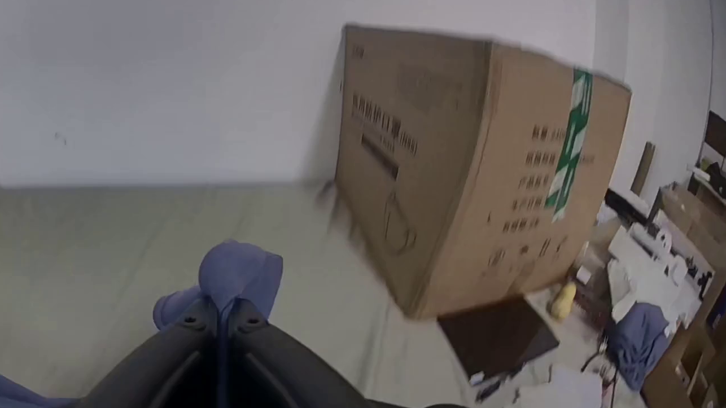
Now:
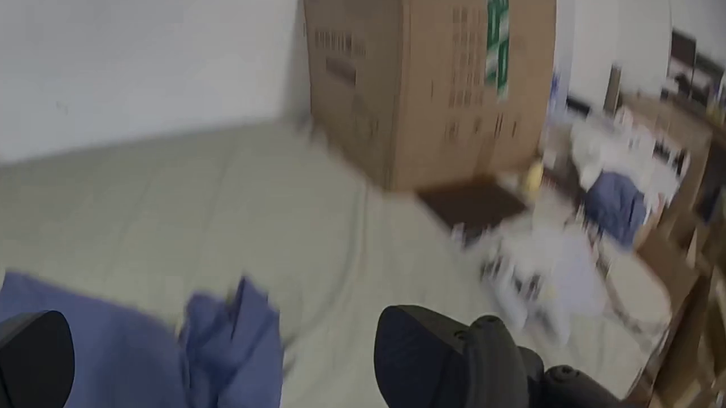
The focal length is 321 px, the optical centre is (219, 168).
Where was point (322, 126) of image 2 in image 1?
[346, 204]
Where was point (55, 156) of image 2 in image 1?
[49, 189]
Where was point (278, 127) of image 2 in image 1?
[297, 194]
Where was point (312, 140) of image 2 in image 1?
[333, 220]
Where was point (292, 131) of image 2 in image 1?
[313, 203]
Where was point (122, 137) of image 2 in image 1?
[123, 180]
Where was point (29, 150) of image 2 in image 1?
[24, 177]
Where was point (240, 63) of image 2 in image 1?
[264, 117]
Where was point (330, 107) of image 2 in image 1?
[359, 187]
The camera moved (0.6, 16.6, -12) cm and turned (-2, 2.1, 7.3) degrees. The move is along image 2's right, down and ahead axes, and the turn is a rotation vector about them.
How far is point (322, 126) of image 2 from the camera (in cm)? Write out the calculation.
Match in image 1: (346, 204)
Lens distortion: too large to triangulate
Depth ≈ 105.9 cm
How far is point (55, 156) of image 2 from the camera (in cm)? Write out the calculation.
Match in image 1: (49, 189)
Lens distortion: too large to triangulate
Depth ≈ 115.3 cm
